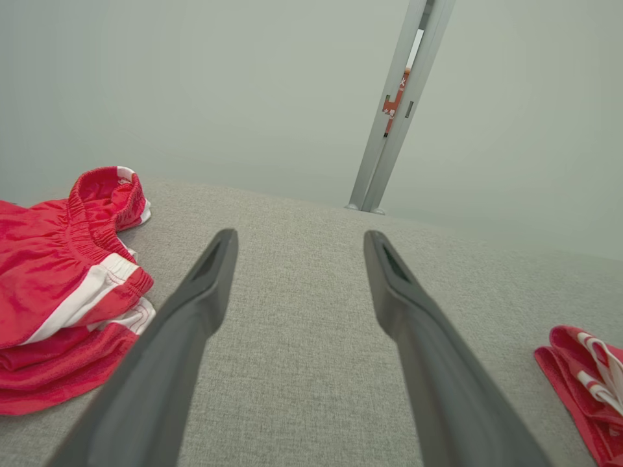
Report the depth value at point (583, 226). Use cm. No need to be exact. Format: JSON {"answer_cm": 83}
Which would the camera see as farther away: point (85, 336) or point (11, 28)? Format: JSON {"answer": "point (11, 28)"}
What's the distance between point (178, 145) and point (36, 23) (cm)? No need to be exact. Format: JSON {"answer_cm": 35}
point (407, 432) further from lens than point (36, 23)
Format: JSON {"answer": false}
depth from camera for point (365, 445)
Use cm. No need to be exact. Format: JSON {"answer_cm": 19}
